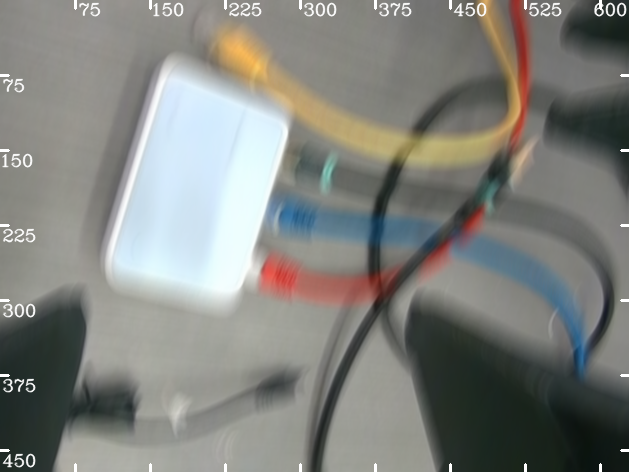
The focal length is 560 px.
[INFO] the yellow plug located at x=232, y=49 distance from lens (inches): 10.4
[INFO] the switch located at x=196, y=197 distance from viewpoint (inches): 10.4
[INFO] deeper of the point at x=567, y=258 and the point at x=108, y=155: point at x=567, y=258
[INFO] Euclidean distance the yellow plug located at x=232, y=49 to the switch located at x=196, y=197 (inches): 2.9
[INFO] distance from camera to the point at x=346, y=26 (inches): 12.4
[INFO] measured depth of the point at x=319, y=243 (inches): 12.7
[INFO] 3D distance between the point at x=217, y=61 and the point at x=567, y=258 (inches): 11.4
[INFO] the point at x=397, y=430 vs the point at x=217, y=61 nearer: point at x=217, y=61
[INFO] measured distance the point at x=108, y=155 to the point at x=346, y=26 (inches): 5.9
